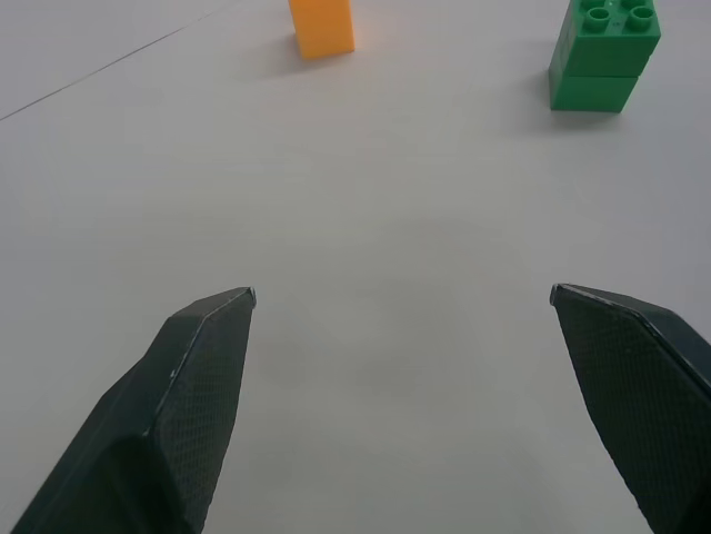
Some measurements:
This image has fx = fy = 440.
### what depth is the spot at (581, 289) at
4 inches

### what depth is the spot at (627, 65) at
7 inches

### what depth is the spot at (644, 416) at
3 inches

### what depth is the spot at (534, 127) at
8 inches

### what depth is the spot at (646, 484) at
3 inches

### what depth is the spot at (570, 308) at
4 inches

